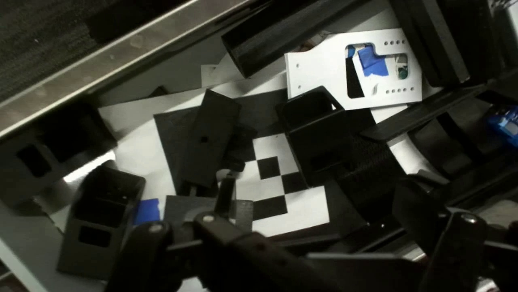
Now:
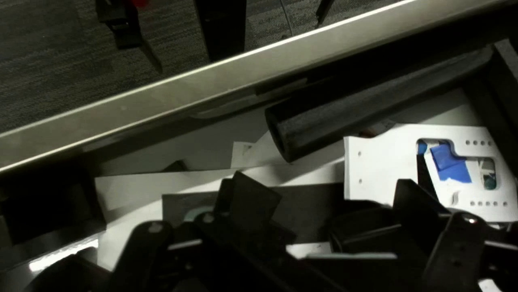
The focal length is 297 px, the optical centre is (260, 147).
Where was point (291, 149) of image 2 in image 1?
[244, 68]
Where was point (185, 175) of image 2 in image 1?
[167, 97]
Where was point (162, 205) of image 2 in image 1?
[155, 123]
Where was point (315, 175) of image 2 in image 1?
[268, 84]
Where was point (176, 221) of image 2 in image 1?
[168, 133]
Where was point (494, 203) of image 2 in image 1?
[404, 89]
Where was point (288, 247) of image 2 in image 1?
[254, 141]
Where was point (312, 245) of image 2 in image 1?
[271, 136]
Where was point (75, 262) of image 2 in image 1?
[103, 170]
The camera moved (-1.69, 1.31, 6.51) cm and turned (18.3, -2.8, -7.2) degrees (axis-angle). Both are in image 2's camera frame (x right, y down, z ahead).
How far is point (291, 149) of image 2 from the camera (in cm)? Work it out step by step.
In image 1: (244, 68)
Lens distortion: small
With the camera's turn undone = (244, 68) rotated by (-18.3, 2.8, 7.2) degrees = (263, 164)
Parallax in x = 263 − 291 = -28 px
Pixels from centre = 263 − 260 = 3 px
Depth = (focal length × move right − pixels from centre × move ahead) / parallax = (297 × (-1.69) − 3 × 6.51) / (-28) = (-501.93 − 19.53) / (-28) = -521.46 / (-28) = 18.6 cm
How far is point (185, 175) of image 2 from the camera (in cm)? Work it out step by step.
In image 1: (167, 97)
Lens distortion: small
With the camera's turn undone = (167, 97) rotated by (-18.3, 2.8, 7.2) degrees = (184, 182)
Parallax in y = 182 − 175 = 7 px, too small to triangulate
Estimated depth ≈ 20.7 cm
